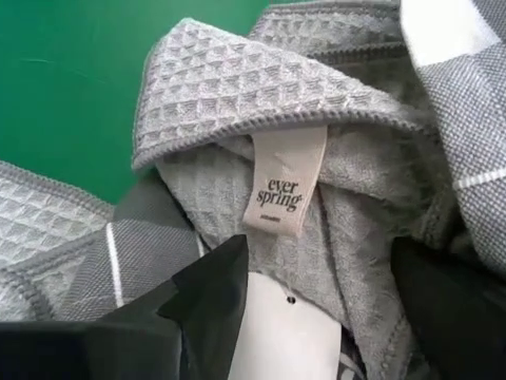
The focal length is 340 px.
How does the arm need to move the fingertips, in the gripper frame, to reach the label at pixel (x=288, y=343)?
1: left by 1.2 cm, up by 3.1 cm, back by 0.8 cm 2: left by 1.2 cm, down by 3.1 cm, back by 0.8 cm
2

